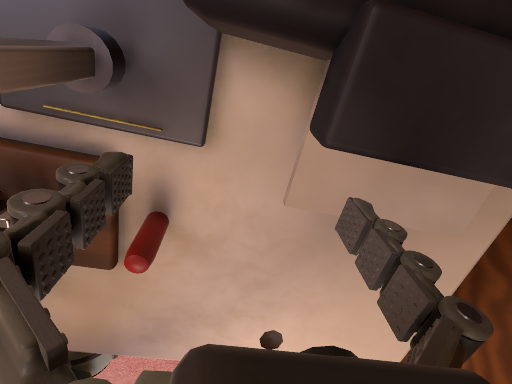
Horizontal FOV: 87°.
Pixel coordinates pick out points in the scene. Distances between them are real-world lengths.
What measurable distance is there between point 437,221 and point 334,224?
105mm

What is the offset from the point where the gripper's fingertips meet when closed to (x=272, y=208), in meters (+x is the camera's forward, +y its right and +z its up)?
(0.163, 0.026, -0.017)

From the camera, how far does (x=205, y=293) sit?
0.37m

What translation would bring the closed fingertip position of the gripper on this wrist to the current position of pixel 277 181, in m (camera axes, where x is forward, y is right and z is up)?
(0.147, 0.031, 0.013)

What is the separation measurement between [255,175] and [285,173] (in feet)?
0.11

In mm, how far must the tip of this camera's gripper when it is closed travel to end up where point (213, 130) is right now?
138

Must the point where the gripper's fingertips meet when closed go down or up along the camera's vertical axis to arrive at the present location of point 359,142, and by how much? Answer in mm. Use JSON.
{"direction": "up", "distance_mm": 24}

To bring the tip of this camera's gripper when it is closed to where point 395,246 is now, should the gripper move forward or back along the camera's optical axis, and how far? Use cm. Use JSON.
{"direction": "back", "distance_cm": 3.4}

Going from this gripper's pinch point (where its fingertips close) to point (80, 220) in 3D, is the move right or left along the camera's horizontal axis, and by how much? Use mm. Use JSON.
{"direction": "left", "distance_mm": 55}

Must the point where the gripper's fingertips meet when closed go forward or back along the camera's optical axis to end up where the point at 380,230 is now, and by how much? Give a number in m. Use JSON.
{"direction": "back", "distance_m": 0.022}

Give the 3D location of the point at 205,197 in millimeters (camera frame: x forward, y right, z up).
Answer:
(301, -56, -6)

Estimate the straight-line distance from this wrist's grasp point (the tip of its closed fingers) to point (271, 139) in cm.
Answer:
13.8

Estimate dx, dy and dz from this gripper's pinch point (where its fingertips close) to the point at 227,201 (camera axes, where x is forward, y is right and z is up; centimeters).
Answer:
(15.5, -2.5, -0.9)

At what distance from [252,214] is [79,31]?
8.65 inches

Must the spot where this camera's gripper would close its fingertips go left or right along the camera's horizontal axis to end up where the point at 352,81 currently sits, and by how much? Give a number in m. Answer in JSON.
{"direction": "right", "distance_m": 0.047}

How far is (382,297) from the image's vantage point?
0.364 feet

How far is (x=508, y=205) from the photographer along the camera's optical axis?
12.88 inches

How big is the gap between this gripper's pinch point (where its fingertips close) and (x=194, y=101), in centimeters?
13.3

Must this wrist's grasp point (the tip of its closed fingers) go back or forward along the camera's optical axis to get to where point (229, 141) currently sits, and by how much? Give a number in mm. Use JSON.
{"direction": "forward", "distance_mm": 124}

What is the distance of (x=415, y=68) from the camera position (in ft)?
0.36
